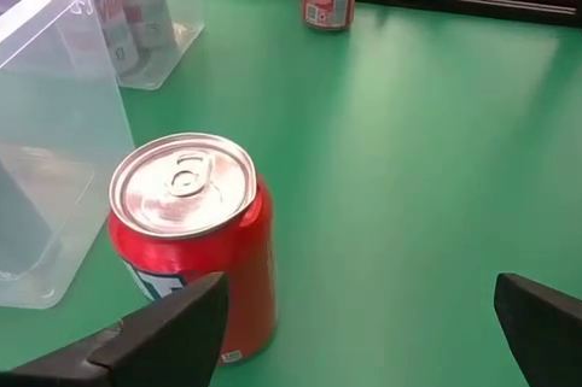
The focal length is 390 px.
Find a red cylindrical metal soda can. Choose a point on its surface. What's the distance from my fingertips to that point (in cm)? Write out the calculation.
Where the fingertips would meet: at (365, 289), depth: about 11.0 cm
Red cylindrical metal soda can: at (190, 216), depth: about 13.5 cm
Forward = object depth - fingertip depth = 13.5 - 11.0 = 2.5 cm
Right of the fingertips: about -5.8 cm
Down from the fingertips: about -2.1 cm
Total distance = sqrt(forward^2 + right^2 + down^2) = sqrt(2.5^2 + (-5.8)^2 + (-2.1)^2) = 6.7 cm
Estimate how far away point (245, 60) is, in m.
0.423
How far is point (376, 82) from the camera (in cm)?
41.4
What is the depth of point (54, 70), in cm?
20.4
